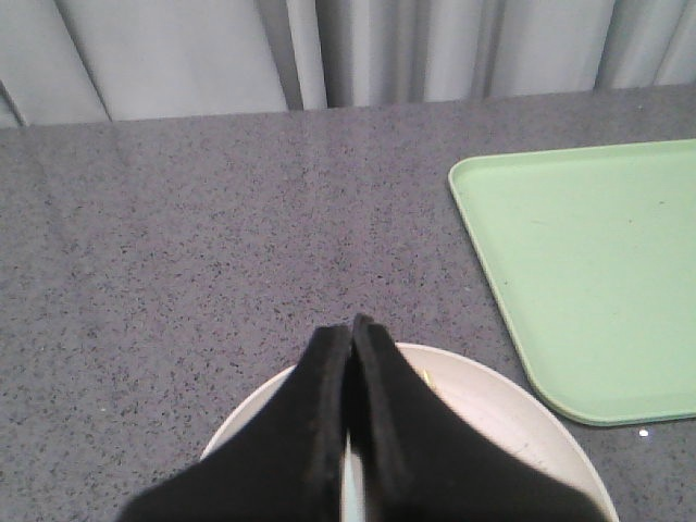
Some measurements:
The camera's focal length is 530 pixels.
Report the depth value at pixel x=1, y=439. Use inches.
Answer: Around 12.1 in.
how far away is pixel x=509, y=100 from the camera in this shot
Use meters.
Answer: Around 0.600 m.
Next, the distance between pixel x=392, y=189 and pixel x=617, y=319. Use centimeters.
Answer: Around 20.9 cm.
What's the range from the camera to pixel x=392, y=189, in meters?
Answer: Around 0.477 m.
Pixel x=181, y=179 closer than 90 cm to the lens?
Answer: Yes.
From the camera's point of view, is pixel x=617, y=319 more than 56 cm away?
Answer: No.
